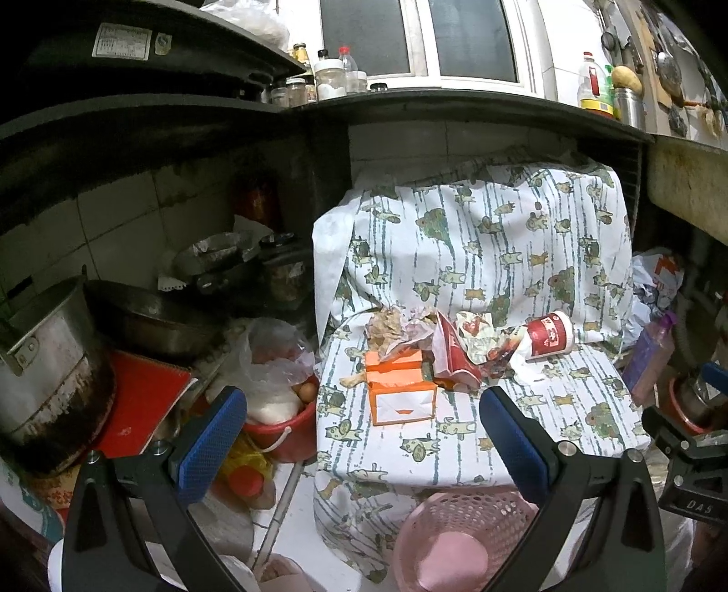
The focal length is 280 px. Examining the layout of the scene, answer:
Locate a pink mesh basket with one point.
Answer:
[459, 542]

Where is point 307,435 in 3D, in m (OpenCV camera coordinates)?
(-0.113, 0.258, 0.514)

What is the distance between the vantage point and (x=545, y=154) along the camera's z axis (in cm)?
60.3

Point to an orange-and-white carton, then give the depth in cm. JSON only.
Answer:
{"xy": [400, 394], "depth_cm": 35.5}

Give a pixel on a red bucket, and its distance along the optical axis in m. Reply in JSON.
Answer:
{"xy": [291, 423], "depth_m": 0.480}

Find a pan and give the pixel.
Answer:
(150, 314)

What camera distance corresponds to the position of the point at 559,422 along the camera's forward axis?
317 mm

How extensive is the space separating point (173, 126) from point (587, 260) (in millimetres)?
720

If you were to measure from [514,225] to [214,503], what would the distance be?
0.78 meters

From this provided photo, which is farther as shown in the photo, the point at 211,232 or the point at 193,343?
the point at 211,232

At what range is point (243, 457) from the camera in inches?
19.12

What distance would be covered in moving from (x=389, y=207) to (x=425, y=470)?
472 mm

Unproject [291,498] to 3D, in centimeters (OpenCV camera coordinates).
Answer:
(-17.0, 45.2, 53.3)

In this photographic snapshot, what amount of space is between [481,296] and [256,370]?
17.99 inches

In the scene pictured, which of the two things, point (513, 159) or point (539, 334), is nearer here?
point (539, 334)

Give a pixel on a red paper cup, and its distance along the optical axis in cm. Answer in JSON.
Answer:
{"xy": [548, 336], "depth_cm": 40.3}

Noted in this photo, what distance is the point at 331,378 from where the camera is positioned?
1.454ft

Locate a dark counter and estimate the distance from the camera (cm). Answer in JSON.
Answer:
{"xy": [455, 109], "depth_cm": 46.3}

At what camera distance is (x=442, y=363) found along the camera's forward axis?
1.314ft

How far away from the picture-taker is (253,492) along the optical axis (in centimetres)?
43.4

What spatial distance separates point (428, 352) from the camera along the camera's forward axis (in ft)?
1.41

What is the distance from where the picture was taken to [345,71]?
55.4 cm

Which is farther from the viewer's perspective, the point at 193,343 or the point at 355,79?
the point at 355,79
